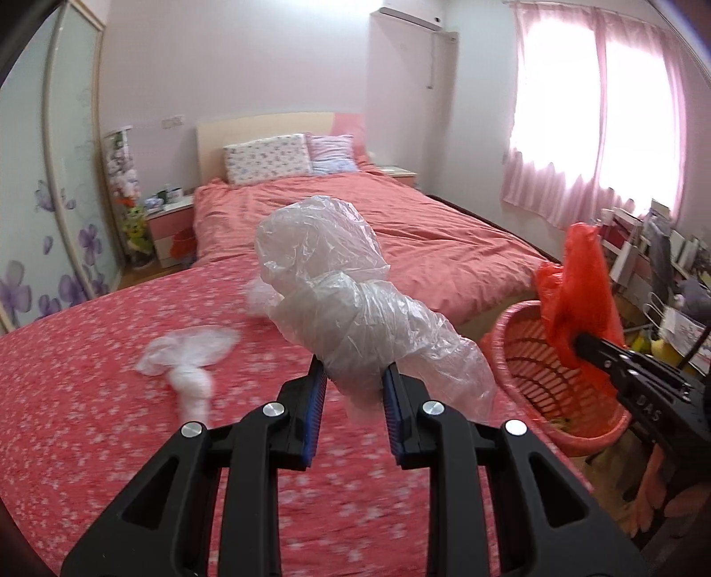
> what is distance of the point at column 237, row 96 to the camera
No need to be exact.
Looks like 166 cm.
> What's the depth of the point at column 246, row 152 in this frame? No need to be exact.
Maybe 178 cm.
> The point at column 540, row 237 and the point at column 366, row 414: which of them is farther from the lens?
The point at column 540, row 237 lies farther out.
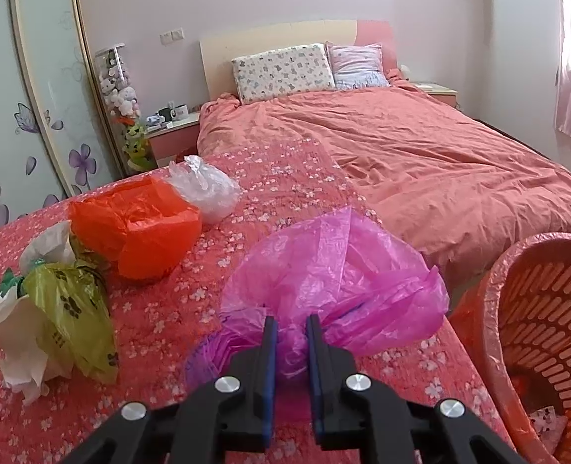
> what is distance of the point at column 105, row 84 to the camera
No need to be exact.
Looks like 174 cm.
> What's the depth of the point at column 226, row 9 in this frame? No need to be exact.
Maybe 179 cm.
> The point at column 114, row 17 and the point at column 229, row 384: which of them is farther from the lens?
The point at column 114, row 17 lies farther out.
